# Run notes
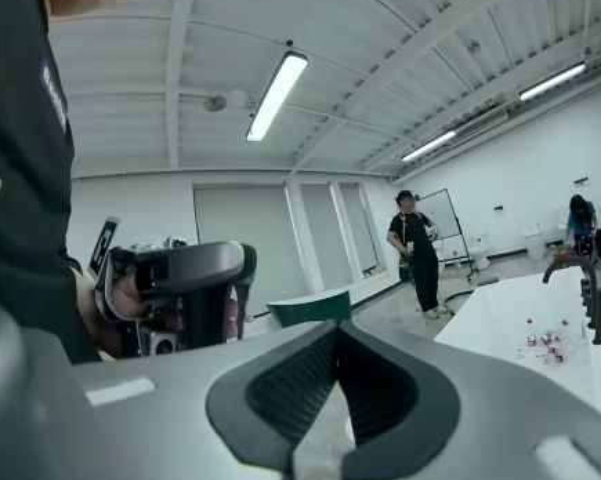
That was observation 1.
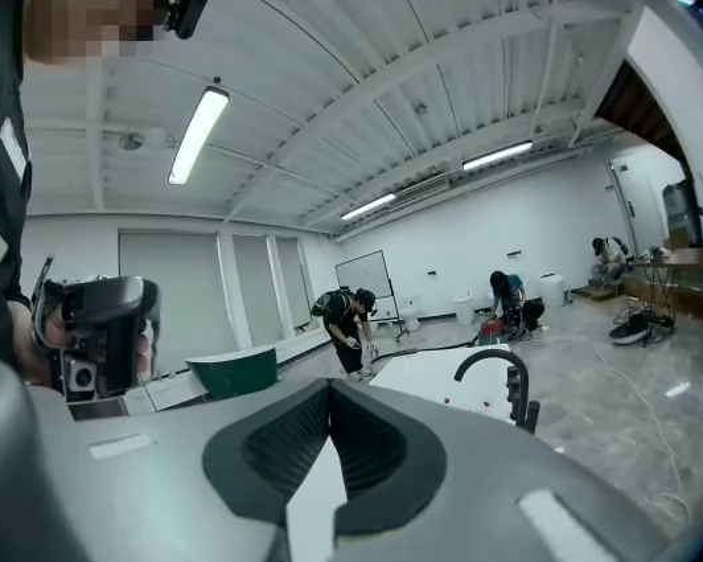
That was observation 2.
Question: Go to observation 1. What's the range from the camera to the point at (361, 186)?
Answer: Close to 480 centimeters.

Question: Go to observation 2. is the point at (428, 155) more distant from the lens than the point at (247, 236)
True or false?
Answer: false

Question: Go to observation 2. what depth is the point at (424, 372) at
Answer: Around 124 centimeters.

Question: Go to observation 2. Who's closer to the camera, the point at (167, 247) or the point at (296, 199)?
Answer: That would be the point at (167, 247).

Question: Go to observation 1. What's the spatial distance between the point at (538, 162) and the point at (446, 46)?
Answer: Looks like 326 centimeters.

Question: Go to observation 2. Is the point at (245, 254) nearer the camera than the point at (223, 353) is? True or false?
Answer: false

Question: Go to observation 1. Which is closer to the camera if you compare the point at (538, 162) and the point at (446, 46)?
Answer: The point at (446, 46).

